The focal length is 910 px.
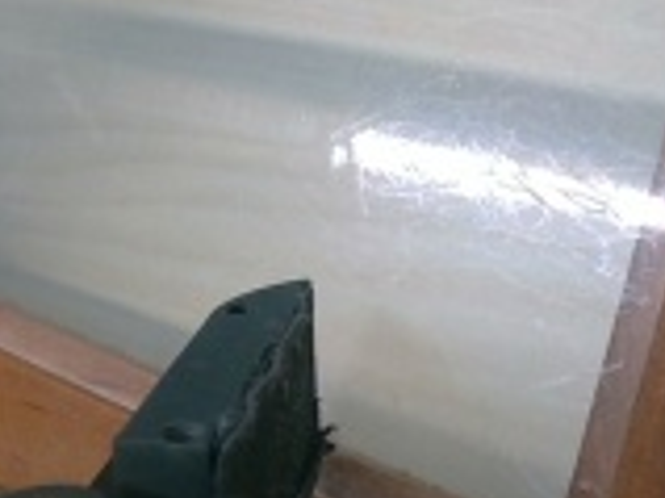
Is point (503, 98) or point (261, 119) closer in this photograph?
point (503, 98)

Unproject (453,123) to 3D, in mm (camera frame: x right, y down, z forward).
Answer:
(28, -29, 208)

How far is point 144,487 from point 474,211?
0.13 meters

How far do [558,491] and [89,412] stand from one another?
3.03 inches

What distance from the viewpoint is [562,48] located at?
8.15 inches

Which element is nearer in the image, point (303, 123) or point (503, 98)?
point (503, 98)

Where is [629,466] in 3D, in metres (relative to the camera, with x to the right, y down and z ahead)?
(0.026, 0.019, 0.076)

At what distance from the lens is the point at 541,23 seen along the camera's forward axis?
0.703ft

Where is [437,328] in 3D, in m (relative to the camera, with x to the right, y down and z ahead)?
(0.021, 0.016, 0.180)

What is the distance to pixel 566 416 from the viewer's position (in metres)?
0.16

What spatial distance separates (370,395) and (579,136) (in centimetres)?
7.1

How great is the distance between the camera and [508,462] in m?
0.16

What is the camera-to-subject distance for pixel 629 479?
7.6cm

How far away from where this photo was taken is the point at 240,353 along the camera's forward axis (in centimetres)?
8.3

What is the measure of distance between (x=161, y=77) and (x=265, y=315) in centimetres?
18.3

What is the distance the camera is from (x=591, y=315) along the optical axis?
0.17 metres

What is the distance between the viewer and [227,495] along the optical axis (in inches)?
2.81

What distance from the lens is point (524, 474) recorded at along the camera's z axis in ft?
0.51

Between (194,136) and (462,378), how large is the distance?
10.7 centimetres

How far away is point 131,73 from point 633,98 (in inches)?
5.67
